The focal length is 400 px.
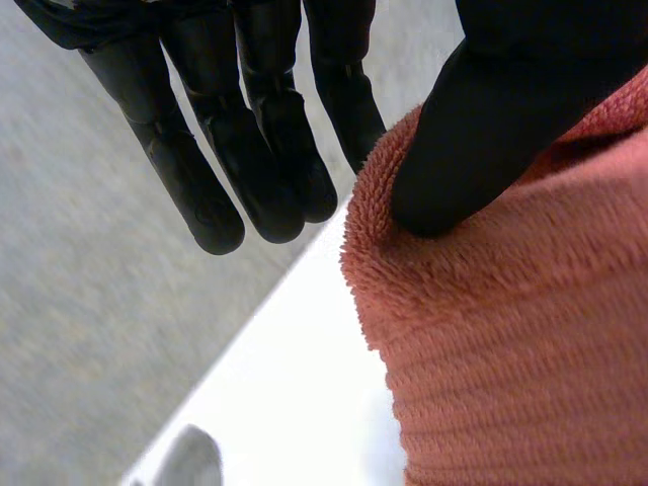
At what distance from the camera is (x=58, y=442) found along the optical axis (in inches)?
21.63

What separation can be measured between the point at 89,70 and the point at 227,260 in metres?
0.338

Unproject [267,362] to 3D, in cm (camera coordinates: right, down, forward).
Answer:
(-7.5, 15.2, 51.9)

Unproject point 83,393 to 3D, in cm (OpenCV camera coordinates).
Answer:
(-34.5, 21.0, 56.3)

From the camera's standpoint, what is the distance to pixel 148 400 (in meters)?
0.603

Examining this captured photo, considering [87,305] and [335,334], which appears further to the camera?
[87,305]

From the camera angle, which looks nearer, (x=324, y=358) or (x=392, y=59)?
(x=324, y=358)

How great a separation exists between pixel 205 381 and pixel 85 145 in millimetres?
393

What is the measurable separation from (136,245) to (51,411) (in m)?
0.254

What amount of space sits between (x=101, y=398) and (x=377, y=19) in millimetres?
826

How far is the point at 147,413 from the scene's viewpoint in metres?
0.603

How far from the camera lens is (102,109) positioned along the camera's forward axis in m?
0.565

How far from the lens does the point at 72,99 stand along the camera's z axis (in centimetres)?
54.7

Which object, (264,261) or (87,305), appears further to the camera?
(264,261)

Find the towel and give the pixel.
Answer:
(506, 354)

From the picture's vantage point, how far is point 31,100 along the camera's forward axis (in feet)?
1.726

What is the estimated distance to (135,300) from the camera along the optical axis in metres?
0.592

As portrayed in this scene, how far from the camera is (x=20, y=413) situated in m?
0.529
